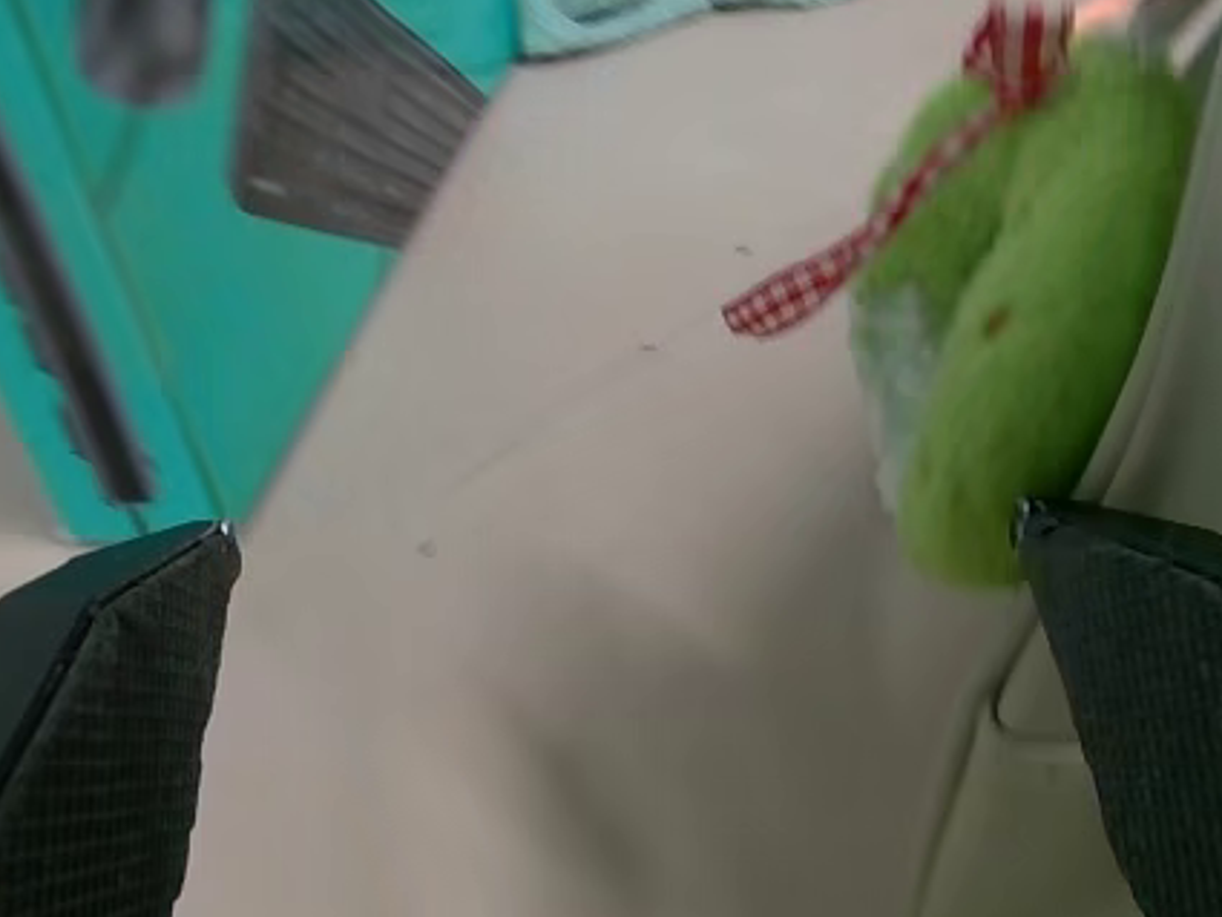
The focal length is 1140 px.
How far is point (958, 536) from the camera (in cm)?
10.9
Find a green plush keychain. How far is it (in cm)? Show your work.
Location: (1010, 251)
Edges: (877, 438), (1185, 89)
Apparent size = sqrt((1185 - 877)**2 + (438 - 89)**2) = 465 px
Physical size ~ 4.4 cm
Distance from the camera = focal length * physical size / apparent size = 1140 * 4.4 / 465 = 10.8 cm
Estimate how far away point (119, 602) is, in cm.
7.7
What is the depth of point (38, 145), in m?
0.220
